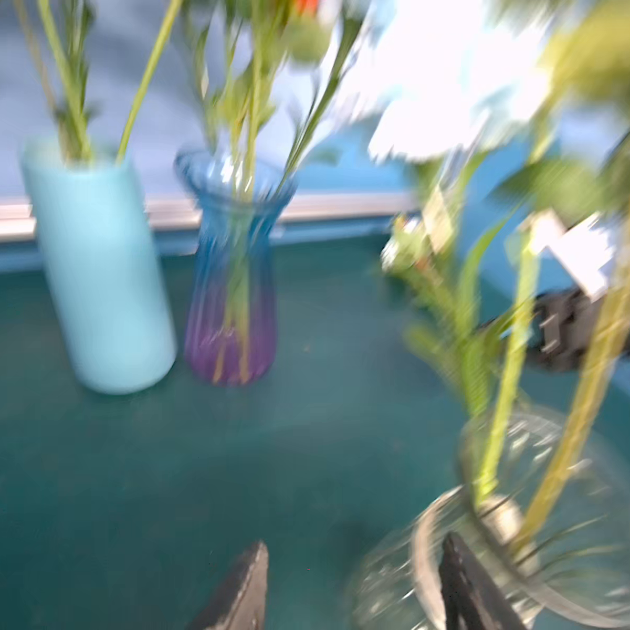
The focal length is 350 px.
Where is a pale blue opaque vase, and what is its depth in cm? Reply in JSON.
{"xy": [95, 239], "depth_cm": 26.5}
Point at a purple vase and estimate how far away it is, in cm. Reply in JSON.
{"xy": [232, 311], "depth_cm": 34.8}
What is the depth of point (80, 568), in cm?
26.6
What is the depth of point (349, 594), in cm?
30.2
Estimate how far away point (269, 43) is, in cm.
28.2
